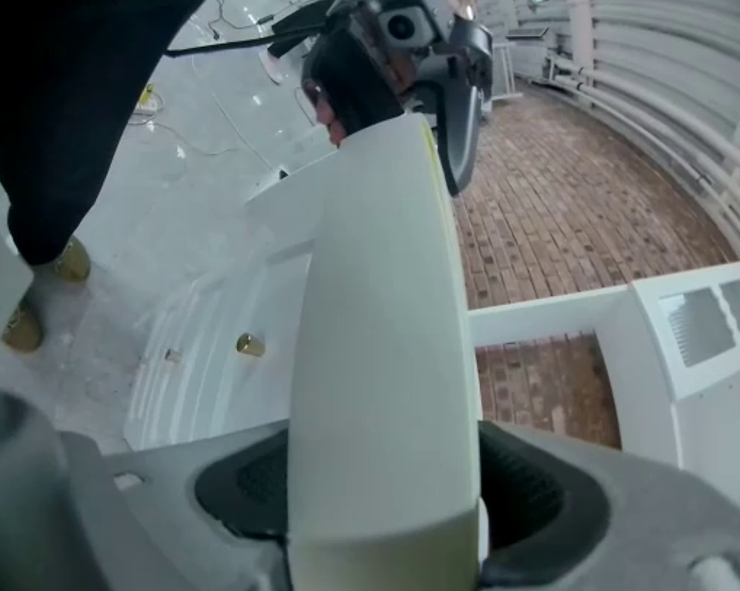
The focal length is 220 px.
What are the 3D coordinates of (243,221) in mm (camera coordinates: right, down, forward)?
(-579, -340, 932)

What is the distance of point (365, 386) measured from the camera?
82 mm

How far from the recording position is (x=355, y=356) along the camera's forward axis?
0.09 m

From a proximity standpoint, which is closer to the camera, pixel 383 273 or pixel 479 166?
pixel 383 273

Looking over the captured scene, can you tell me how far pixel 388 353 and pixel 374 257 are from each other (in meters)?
0.05

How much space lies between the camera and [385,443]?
0.07 metres

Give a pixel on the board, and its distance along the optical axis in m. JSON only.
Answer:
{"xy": [381, 376], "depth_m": 0.082}

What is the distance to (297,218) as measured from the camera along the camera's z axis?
102.4 cm

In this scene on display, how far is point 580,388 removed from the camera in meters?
0.48

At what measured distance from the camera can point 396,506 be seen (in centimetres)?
5.7

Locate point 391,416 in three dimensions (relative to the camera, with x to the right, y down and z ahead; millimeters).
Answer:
(7, 44, 74)

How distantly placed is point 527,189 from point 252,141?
151.9cm

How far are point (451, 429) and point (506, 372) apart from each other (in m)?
0.74

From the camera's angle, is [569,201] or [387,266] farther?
[569,201]

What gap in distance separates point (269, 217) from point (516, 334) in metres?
1.15

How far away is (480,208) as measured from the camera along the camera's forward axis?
42.65 inches

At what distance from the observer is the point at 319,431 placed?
3.11 inches

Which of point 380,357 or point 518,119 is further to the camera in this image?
point 518,119
